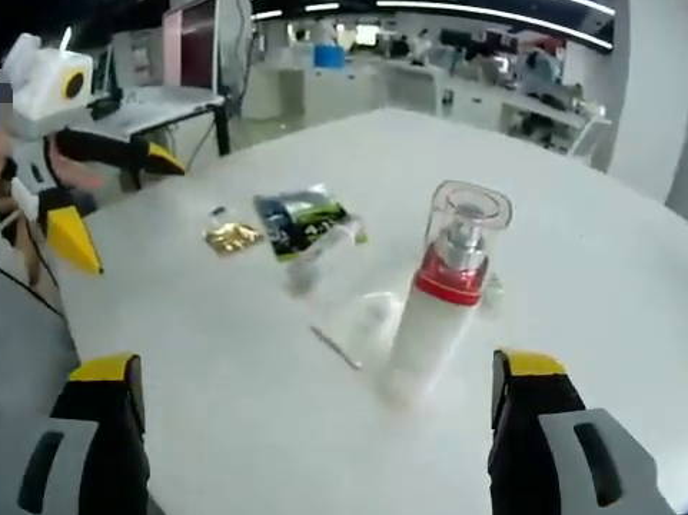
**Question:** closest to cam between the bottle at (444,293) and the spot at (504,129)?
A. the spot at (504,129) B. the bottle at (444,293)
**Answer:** B.

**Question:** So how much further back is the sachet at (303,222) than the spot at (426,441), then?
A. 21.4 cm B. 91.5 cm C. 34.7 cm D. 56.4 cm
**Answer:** A.

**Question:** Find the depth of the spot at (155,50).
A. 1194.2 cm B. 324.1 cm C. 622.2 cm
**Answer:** B.

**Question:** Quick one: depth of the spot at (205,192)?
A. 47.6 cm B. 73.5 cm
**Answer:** A.

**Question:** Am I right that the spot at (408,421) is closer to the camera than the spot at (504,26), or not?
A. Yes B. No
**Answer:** A.

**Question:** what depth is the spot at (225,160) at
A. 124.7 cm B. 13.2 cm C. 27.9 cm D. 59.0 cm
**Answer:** D.

